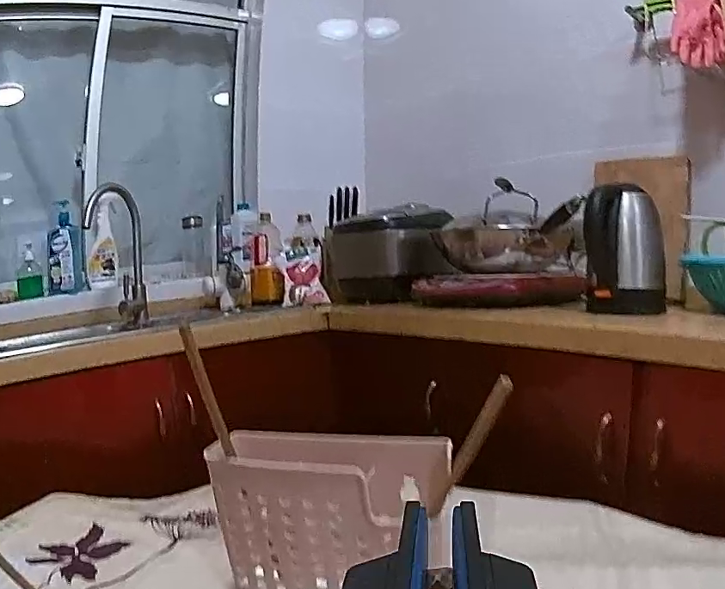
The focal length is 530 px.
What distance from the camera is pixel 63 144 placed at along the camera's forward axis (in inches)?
59.30

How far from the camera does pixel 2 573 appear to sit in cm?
42.9

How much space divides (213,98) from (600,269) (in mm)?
1548

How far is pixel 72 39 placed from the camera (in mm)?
1491

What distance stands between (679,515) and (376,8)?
6.634 ft

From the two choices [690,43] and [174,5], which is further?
[174,5]

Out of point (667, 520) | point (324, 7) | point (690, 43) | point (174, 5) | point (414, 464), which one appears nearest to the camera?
point (414, 464)

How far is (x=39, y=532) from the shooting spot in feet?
1.768

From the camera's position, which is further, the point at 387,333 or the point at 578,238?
the point at 578,238

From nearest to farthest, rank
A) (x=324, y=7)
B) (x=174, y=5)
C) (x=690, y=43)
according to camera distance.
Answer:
1. (x=690, y=43)
2. (x=174, y=5)
3. (x=324, y=7)

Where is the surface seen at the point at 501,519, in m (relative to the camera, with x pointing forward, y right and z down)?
(0.552, 0.157, 0.256)

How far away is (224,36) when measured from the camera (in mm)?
1850

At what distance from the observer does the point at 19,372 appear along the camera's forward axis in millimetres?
784

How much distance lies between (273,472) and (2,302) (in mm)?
1332

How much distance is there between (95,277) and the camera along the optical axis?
144.3 cm

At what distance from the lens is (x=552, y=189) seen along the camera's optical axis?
1368 mm

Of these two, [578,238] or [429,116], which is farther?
[429,116]

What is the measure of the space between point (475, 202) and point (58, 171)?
1.340 m

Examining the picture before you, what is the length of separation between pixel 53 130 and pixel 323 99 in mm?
971

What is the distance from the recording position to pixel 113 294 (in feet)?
4.728

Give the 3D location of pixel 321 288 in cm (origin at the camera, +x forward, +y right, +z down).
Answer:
(146.0, -11.3, -1.8)

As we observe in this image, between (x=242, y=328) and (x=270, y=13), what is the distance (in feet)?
4.242

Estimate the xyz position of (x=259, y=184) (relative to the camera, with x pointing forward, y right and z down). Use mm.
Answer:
(1742, -350, -375)
